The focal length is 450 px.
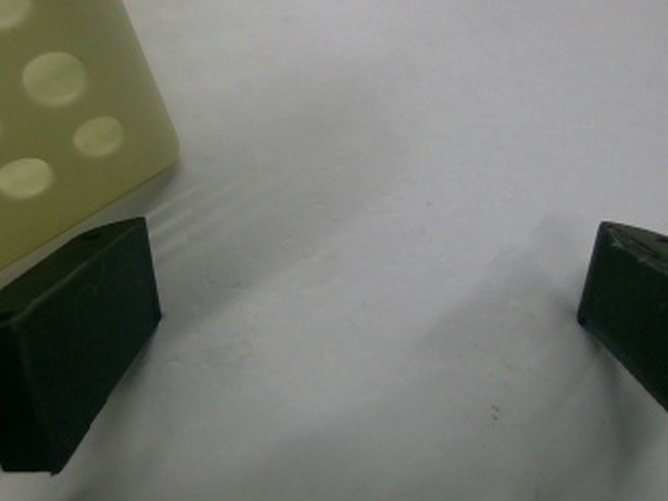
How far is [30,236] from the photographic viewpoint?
0.321ft

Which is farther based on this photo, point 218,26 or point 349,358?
point 218,26

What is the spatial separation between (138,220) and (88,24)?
3.3cm

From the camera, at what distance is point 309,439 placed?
0.087 metres

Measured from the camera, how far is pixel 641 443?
0.086 m

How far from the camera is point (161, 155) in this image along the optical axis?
0.346 feet

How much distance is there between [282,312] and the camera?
9.7 centimetres

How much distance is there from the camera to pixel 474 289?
9.9 centimetres

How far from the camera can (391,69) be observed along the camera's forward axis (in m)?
0.126

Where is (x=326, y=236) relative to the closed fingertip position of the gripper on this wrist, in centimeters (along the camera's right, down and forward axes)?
(-1.3, -0.5, -0.7)

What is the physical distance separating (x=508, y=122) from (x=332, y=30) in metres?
0.057

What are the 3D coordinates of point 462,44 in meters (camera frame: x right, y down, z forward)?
(0.037, -0.060, 0.130)

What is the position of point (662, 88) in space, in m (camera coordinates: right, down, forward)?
(0.093, -0.046, 0.125)

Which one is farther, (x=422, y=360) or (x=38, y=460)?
(x=422, y=360)

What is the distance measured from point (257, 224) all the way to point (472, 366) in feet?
0.185

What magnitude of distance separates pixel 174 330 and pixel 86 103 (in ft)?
0.155

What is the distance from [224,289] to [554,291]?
0.238ft

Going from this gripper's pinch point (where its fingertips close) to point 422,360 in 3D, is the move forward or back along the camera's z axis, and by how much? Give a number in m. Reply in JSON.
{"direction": "back", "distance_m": 0.019}

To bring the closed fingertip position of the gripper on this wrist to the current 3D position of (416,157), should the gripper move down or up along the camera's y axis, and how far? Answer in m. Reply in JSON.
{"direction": "up", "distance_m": 0.025}

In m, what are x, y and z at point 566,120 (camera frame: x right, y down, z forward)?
(0.062, -0.035, 0.119)

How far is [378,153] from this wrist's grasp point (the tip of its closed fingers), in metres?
0.027

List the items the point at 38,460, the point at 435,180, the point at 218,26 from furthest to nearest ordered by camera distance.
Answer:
1. the point at 218,26
2. the point at 435,180
3. the point at 38,460

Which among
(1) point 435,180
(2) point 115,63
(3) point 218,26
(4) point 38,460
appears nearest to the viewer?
(4) point 38,460

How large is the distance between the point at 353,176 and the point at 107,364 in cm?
6.7

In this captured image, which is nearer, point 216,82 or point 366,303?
point 366,303

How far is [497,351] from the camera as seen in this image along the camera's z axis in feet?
0.306

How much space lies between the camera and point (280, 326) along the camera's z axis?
0.314ft
